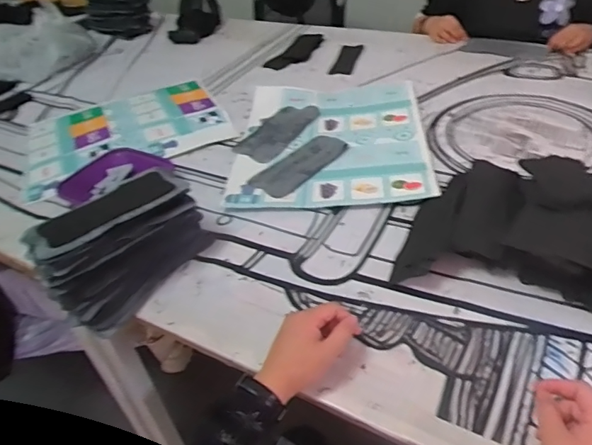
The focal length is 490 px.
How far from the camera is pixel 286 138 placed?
3.602 ft

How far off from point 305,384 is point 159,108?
100.1 centimetres

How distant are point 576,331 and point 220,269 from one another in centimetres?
53.0

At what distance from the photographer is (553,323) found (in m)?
0.653

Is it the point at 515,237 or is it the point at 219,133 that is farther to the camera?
the point at 219,133

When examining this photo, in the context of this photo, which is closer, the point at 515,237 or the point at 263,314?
the point at 515,237

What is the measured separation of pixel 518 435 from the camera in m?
0.546

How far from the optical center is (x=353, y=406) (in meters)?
0.596

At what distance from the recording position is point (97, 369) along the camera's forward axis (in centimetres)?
158.2

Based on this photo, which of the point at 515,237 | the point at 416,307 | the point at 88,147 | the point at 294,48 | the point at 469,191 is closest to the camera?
the point at 515,237

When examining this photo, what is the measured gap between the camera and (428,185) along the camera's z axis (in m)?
0.883

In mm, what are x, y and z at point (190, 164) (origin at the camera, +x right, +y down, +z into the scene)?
(-244, -135, 1122)

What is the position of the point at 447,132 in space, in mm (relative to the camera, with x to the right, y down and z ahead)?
(329, -194, 1055)

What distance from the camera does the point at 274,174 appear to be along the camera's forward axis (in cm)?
102.2

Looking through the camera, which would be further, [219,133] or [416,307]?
[219,133]

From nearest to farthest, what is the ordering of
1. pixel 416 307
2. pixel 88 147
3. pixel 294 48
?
pixel 416 307 < pixel 88 147 < pixel 294 48

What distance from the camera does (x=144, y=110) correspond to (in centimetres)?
134.7

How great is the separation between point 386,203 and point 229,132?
18.92 inches

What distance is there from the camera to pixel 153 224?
0.762 metres

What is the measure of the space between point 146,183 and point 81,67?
1.259 metres

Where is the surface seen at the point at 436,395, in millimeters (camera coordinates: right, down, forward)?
(172, 211, 596)

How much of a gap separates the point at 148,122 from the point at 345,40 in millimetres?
681

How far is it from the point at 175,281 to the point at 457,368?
0.460m
